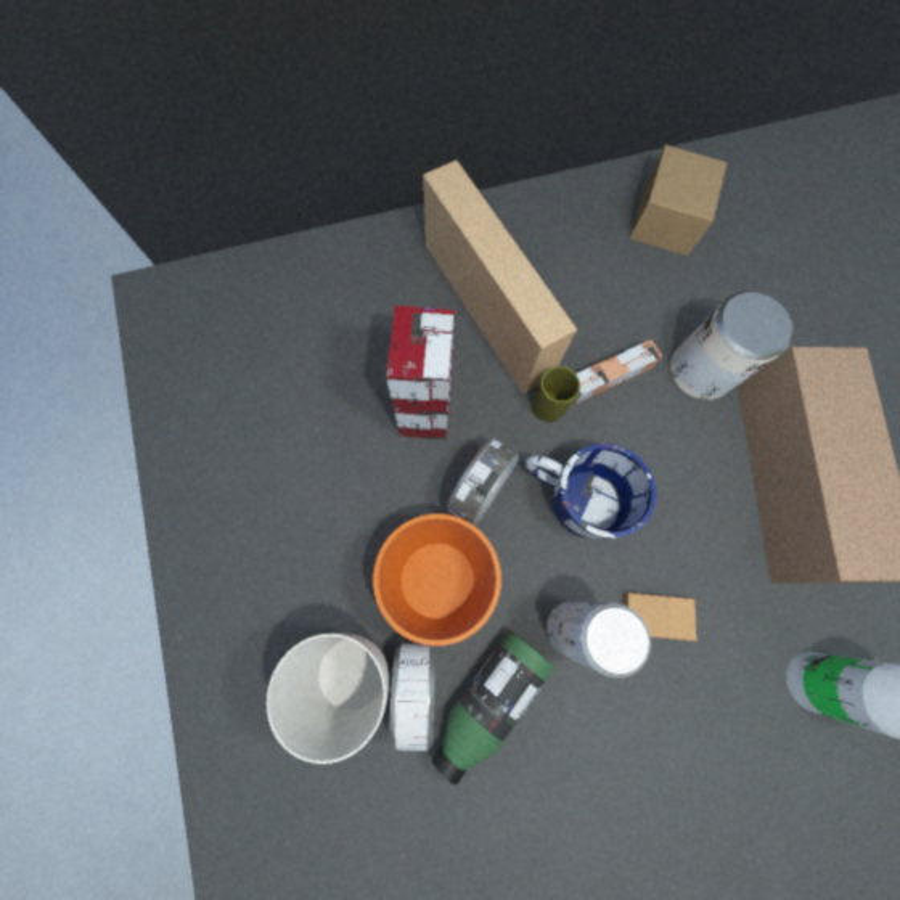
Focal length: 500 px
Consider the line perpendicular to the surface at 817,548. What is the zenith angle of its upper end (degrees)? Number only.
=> 90
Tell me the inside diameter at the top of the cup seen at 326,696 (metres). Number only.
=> 0.085
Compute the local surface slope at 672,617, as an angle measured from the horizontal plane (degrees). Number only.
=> 0
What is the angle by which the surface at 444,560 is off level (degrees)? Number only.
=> 0
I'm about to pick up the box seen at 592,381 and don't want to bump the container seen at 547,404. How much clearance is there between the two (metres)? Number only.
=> 0.010
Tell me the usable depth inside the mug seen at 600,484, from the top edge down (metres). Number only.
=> 0.071
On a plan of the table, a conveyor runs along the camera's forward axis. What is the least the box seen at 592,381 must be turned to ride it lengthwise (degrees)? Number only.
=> 60
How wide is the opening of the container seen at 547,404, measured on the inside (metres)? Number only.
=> 0.036
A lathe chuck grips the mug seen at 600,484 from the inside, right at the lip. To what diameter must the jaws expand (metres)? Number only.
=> 0.080
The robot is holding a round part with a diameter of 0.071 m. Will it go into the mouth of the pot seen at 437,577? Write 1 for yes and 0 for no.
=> 1
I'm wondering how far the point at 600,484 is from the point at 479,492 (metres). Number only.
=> 0.158
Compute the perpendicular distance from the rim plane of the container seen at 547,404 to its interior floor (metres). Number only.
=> 0.061
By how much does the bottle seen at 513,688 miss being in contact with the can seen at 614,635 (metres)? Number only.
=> 0.015
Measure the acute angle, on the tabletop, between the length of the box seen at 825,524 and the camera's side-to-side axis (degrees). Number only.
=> 90
